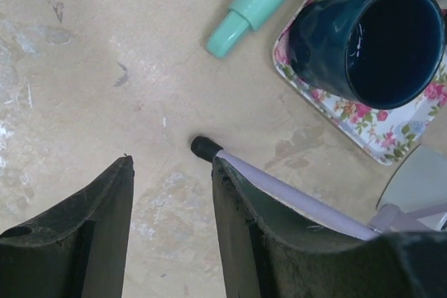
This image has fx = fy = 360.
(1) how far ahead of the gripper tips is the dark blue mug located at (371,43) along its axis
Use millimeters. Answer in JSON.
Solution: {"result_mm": 188}
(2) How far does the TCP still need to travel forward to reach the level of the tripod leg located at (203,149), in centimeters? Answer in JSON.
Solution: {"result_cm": 11.7}
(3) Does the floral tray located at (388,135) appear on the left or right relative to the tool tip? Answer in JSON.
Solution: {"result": "right"}
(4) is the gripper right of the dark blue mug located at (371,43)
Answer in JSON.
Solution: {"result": false}
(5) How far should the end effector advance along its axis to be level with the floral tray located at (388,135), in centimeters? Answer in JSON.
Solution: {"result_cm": 17.5}
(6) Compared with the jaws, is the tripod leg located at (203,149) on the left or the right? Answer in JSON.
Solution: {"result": "right"}
